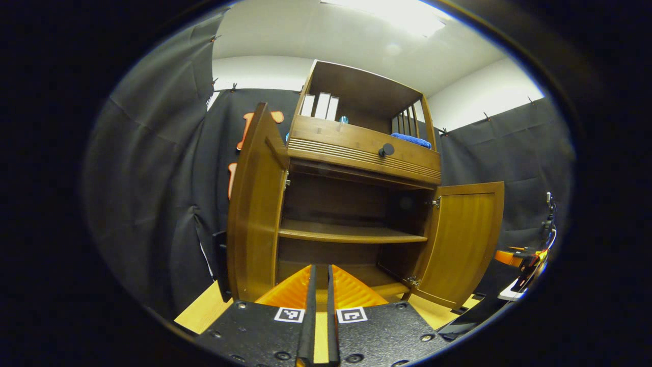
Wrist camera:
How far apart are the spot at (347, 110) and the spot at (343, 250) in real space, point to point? 84.9 cm
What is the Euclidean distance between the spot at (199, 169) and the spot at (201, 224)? 41.7 cm
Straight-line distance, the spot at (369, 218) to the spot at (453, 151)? 79.4 cm
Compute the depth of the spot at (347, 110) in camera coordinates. 83.7 cm
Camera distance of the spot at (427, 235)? 44.7 cm
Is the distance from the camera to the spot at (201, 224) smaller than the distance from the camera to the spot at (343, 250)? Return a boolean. false
